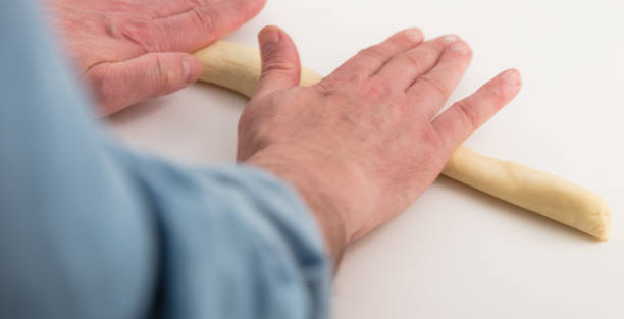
1. Distance of the pale yellow dough from camera < 120 centimetres? (yes/no)
yes
2. Could you estimate how far the point at [387, 55] is from the camera (centimetres)?
62.5
3. What's farther from the viewpoint: the point at [411, 118] or the point at [274, 215]?
point at [411, 118]
